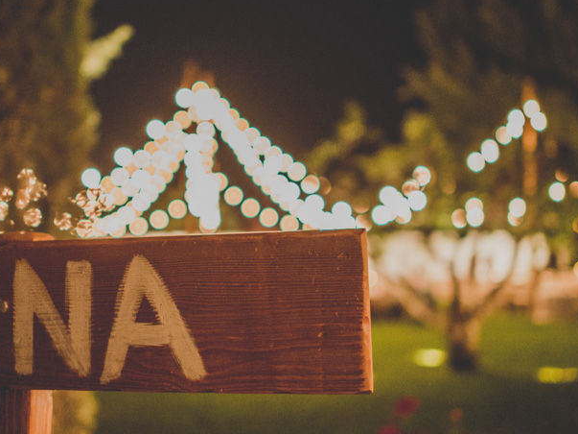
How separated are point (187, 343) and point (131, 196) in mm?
3252

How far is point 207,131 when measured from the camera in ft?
16.2

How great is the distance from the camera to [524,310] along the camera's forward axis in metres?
17.9

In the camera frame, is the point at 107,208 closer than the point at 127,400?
Yes

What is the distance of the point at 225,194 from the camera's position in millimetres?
7045

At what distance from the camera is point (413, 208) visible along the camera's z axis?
884 centimetres

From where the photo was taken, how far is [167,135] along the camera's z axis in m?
4.68

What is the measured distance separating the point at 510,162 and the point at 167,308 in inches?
331

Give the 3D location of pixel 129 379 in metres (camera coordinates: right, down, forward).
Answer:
(-0.33, 0.33, 1.20)

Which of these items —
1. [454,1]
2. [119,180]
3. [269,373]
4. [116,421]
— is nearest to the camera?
[269,373]

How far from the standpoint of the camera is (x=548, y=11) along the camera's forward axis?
14.8m

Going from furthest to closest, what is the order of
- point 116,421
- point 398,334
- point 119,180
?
1. point 398,334
2. point 116,421
3. point 119,180

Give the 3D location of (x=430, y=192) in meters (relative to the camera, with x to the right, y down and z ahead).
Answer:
(2.16, -0.38, 9.37)

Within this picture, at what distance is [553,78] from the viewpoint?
50.2 ft

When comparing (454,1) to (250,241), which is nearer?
(250,241)

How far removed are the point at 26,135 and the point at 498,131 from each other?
682 cm

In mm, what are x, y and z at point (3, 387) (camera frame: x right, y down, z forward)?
(-617, 369, 1241)

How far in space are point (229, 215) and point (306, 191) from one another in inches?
560

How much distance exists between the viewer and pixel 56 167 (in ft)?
12.4

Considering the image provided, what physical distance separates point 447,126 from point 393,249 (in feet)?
19.9

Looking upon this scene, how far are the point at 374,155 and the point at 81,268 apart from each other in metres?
12.4

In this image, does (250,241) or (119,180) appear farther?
(119,180)

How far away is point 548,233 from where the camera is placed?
8.75 metres
